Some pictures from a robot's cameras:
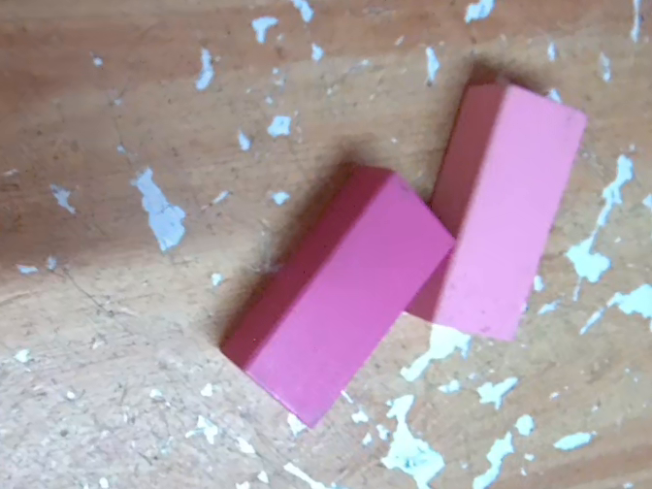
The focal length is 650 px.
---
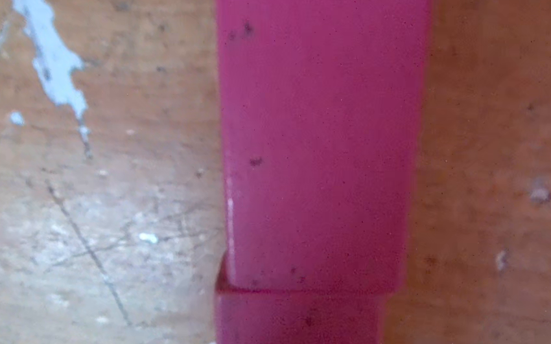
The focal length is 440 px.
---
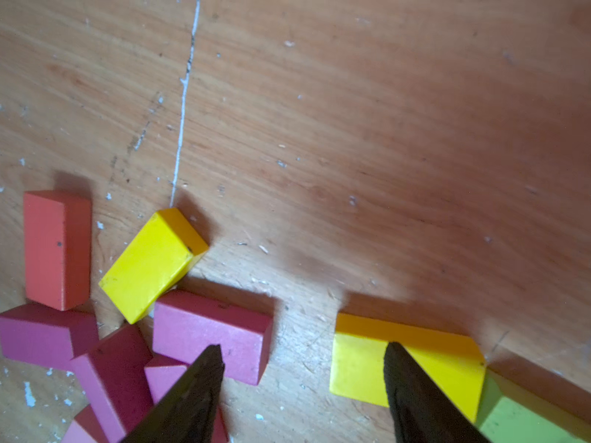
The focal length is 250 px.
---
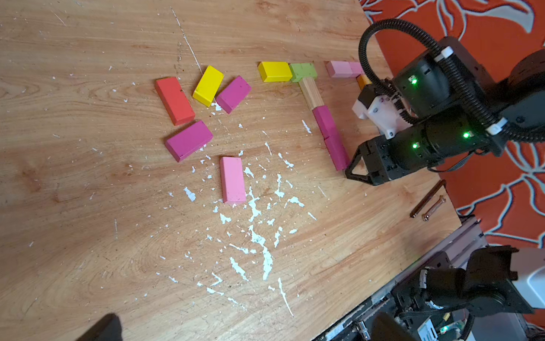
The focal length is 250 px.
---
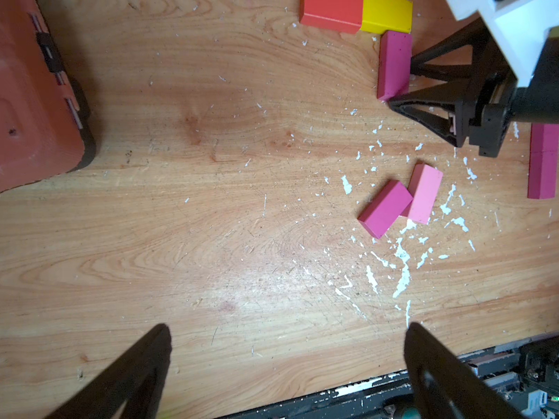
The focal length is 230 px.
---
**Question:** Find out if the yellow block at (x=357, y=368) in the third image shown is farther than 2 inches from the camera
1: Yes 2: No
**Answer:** 1: Yes

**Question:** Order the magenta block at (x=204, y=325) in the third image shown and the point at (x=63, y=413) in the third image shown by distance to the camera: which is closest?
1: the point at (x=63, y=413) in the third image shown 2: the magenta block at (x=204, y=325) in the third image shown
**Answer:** 2: the magenta block at (x=204, y=325) in the third image shown

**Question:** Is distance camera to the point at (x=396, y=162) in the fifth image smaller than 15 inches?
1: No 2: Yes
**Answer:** 2: Yes

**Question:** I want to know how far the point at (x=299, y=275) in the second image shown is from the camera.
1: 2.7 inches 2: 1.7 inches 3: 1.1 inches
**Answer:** 1: 2.7 inches

